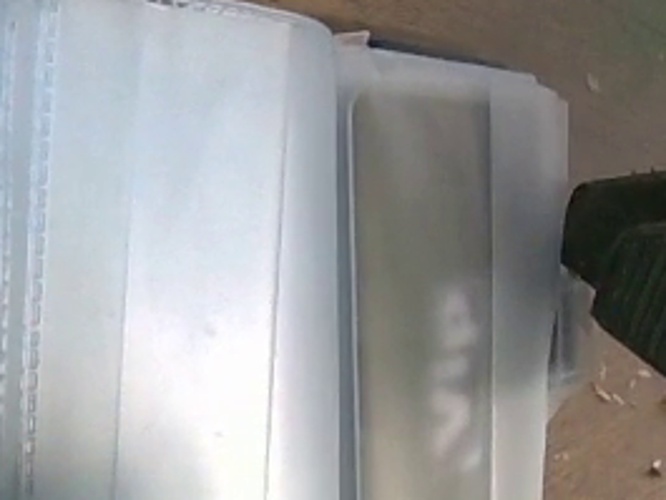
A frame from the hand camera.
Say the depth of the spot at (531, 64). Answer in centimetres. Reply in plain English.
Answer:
The spot at (531, 64) appears at a camera distance of 22.0 cm.
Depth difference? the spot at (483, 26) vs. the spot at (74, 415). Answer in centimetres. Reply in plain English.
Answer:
Relative to the spot at (74, 415), the spot at (483, 26) is further back by 10.7 cm.
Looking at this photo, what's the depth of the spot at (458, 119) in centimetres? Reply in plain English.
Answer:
In camera coordinates, the spot at (458, 119) has a depth of 15.8 cm.
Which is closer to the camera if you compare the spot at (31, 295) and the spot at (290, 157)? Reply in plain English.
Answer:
In the depth comparison of the spot at (31, 295) and the spot at (290, 157), the closer one is the spot at (31, 295).
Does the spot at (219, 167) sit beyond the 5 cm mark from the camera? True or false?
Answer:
True.
